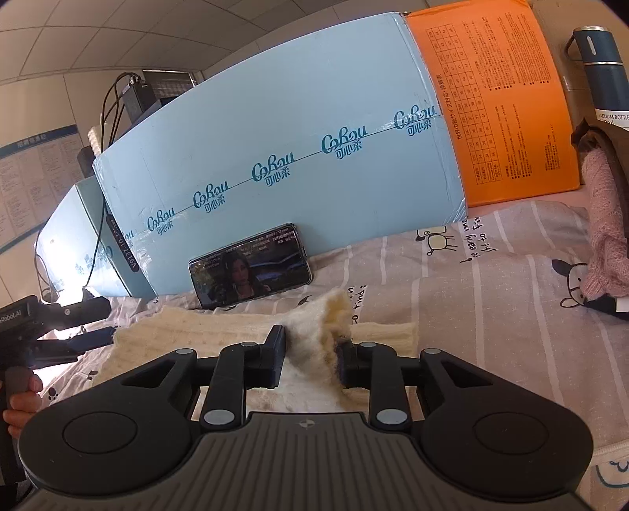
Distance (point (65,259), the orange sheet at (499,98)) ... 870 mm
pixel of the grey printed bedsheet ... (491,283)
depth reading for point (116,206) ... 365 mm
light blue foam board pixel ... (275,157)
